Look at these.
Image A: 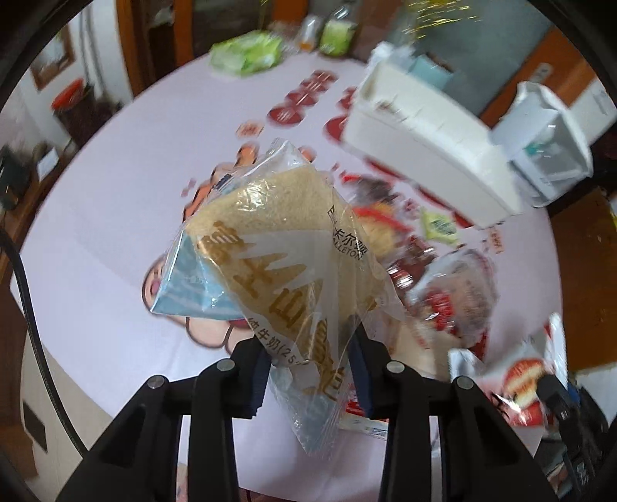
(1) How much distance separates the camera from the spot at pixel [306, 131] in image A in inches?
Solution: Depth: 13 inches.
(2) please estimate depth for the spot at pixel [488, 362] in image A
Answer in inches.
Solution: About 10 inches.
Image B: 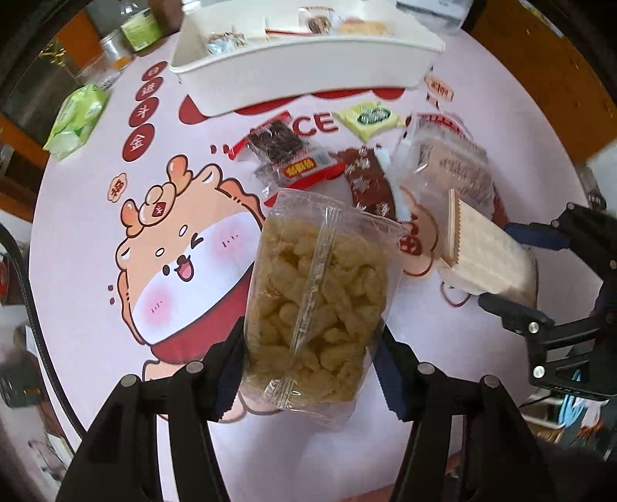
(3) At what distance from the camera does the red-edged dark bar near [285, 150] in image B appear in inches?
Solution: Estimated at 8 inches.
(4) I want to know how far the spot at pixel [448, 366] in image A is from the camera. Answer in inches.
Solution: Around 9 inches.
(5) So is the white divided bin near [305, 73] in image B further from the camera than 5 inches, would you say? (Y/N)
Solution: Y
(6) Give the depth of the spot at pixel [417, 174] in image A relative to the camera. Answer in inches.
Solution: 12 inches.
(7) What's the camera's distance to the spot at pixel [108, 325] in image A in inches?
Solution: It's roughly 7 inches from the lens.
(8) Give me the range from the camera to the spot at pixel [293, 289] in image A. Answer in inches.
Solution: Roughly 4 inches.
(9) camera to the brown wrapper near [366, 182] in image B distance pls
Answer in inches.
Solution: Approximately 8 inches.
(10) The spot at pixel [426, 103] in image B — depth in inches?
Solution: I'd say 9 inches.
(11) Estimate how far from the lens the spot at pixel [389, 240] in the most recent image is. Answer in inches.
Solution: Maybe 4 inches.
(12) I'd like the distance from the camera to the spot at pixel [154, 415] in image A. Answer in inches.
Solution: The camera is 2 inches from the spot at pixel [154, 415] in image A.
